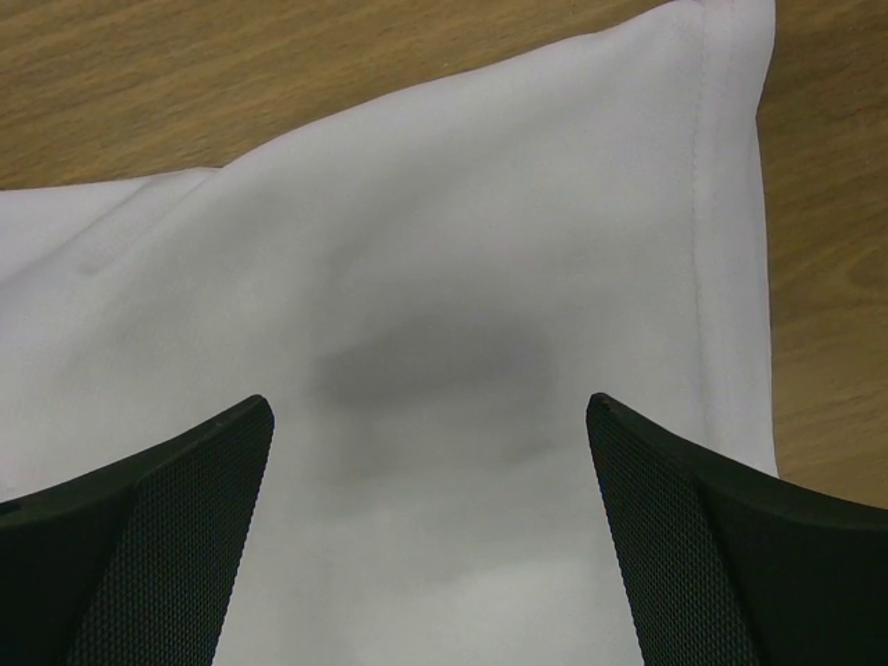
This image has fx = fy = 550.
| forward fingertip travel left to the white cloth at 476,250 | 1.8 in |
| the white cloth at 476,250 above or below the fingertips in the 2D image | above |
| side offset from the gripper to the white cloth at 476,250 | 0.6 in right |
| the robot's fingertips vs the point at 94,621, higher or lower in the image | higher |
